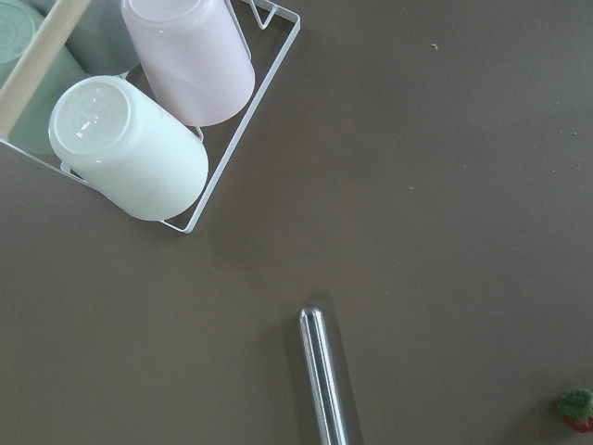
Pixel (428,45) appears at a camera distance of 40 cm.
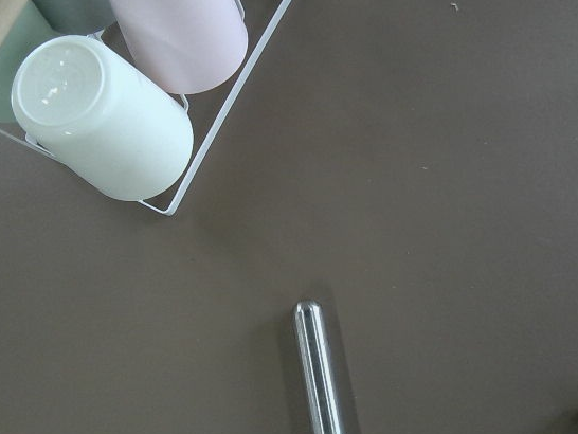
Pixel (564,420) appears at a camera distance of 36 cm.
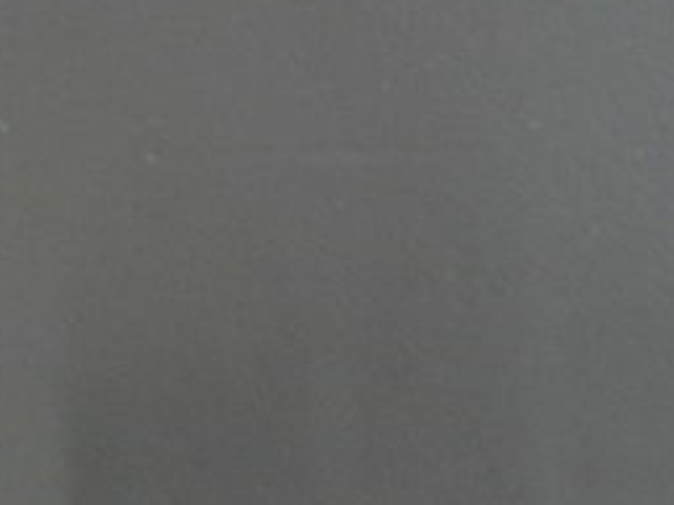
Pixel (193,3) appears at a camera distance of 15 cm.
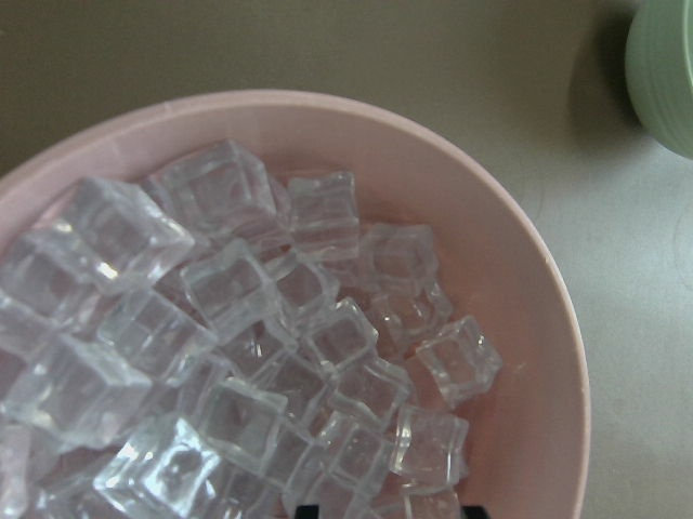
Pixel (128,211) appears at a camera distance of 13 cm.
